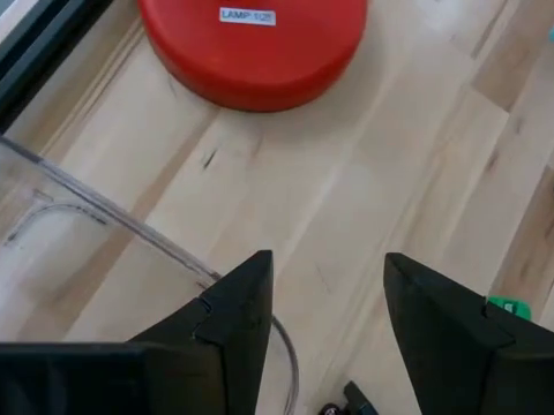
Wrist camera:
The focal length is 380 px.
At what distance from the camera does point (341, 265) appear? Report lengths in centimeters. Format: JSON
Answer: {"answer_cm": 24.4}
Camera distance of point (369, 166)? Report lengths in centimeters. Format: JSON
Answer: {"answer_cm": 25.6}
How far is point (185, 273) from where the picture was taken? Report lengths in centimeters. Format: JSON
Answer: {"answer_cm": 23.0}
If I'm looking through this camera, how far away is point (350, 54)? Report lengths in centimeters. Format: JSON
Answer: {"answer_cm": 24.4}
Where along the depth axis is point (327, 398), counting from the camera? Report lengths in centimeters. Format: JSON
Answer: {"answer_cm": 23.2}
